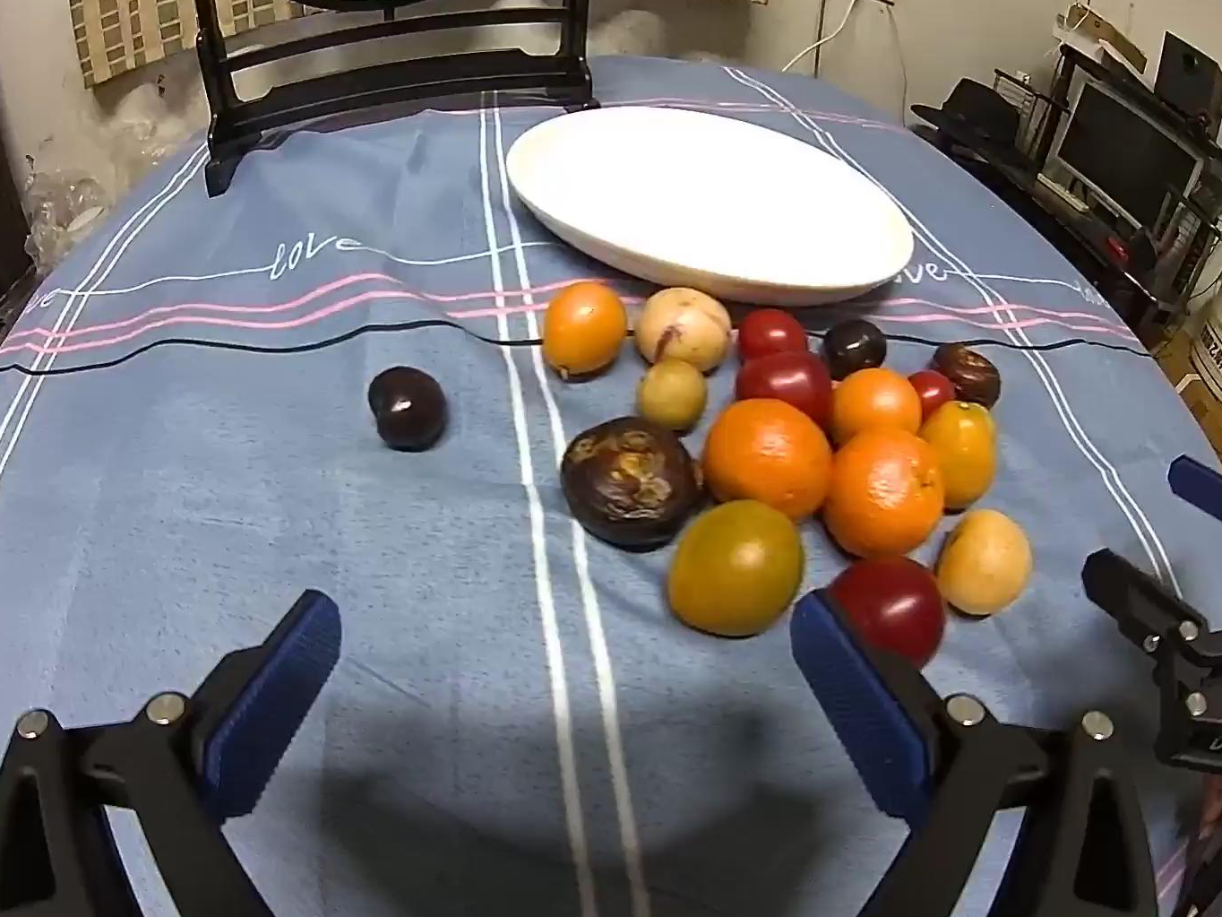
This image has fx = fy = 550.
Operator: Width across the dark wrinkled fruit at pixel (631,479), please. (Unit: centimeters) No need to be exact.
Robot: 4 centimeters
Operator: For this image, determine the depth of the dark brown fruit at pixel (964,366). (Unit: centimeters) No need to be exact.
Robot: 21 centimeters
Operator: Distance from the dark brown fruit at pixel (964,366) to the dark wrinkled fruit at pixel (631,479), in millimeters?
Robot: 187 millimeters
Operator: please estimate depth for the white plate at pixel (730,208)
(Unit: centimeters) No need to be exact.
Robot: 33 centimeters
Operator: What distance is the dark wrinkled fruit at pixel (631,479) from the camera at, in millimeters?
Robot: 171 millimeters
